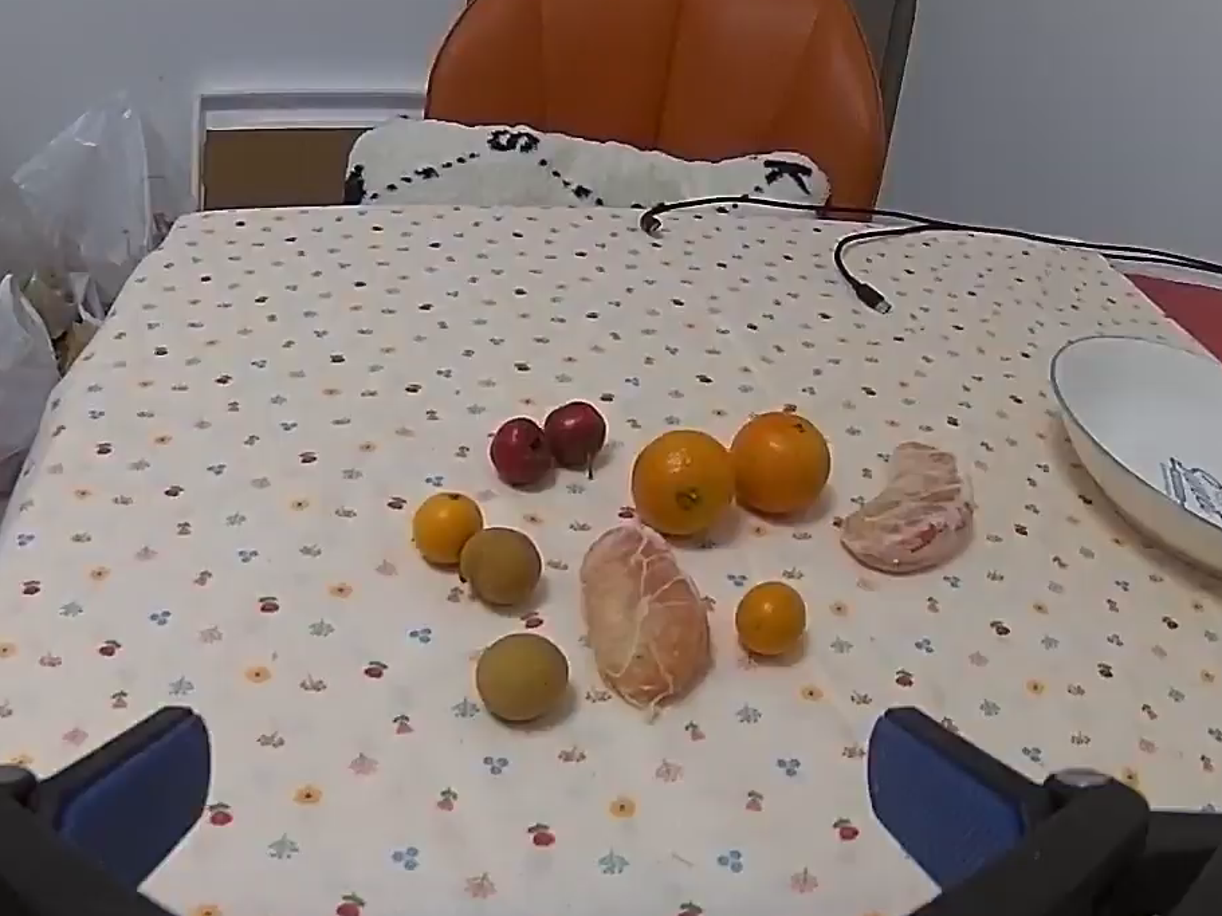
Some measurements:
estimated width of the yellow-brown round fruit at (522, 675) = 1.1 in.
the peeled pomelo segment at (648, 621) grip opening = 1.5 in.
